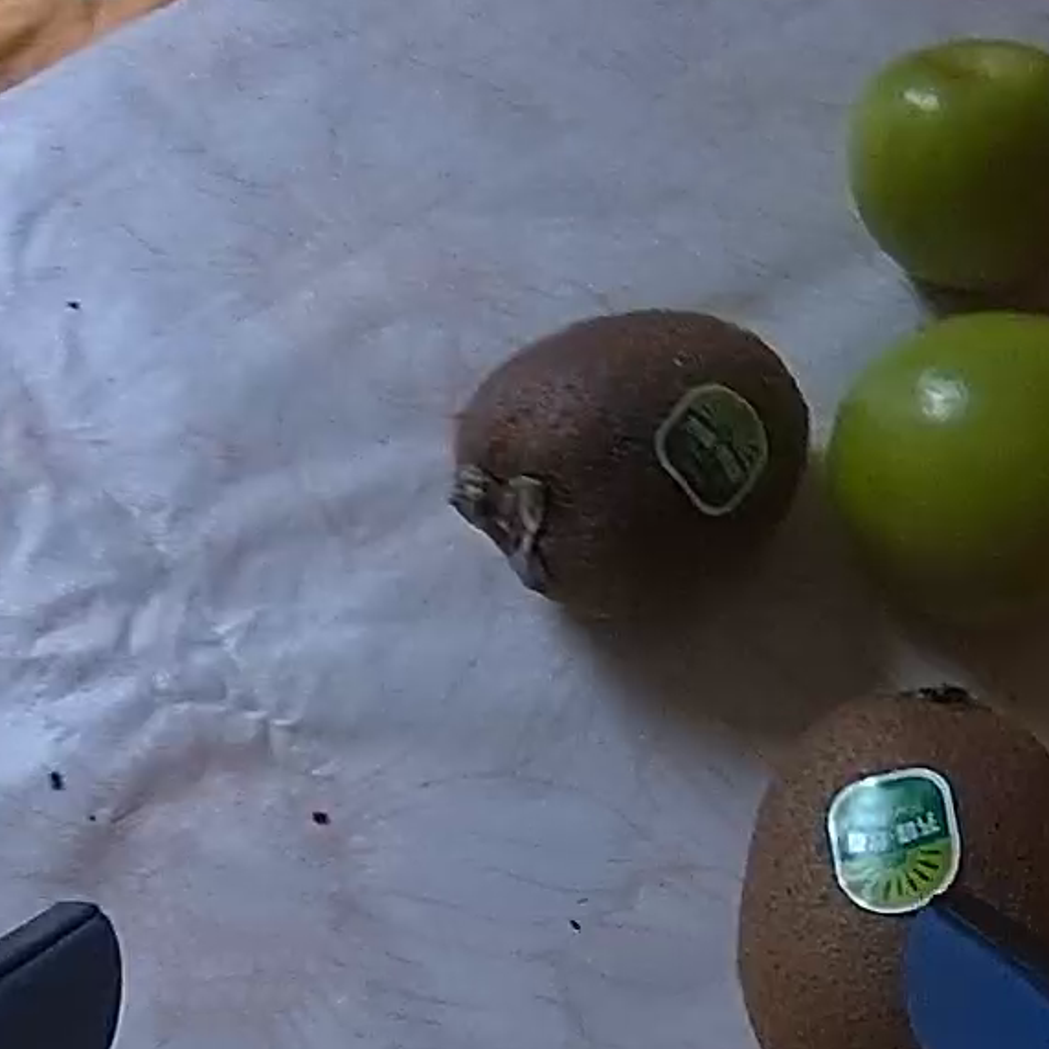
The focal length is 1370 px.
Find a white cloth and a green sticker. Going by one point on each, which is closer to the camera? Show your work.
White cloth: pixel (52, 548), depth ≈ 25.6 cm
Green sticker: pixel (888, 829), depth ≈ 18.4 cm
Comparison: 18.4 < 25.6
Answer: green sticker
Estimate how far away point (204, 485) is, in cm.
26.1
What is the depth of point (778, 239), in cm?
28.5
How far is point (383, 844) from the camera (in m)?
0.226
